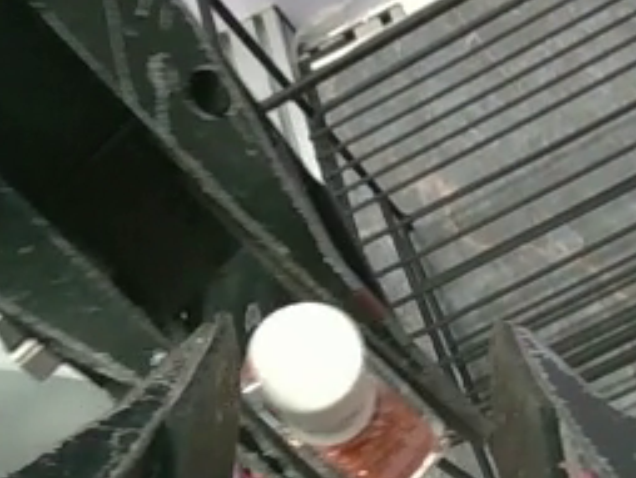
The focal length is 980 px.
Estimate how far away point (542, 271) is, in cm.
55.4
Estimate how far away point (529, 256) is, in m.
0.569
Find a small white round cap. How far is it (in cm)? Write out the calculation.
Pixel: (309, 351)
Edge pixels: (261, 391), (365, 357)
Apparent size = √((365 - 261)² + (391 - 357)²) = 109 px
Real size ≈ 1.5 cm
Distance from the camera = focal length · real size / apparent size = 980 · 1.5 / 109 = 13.5 cm
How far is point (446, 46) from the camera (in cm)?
65.9
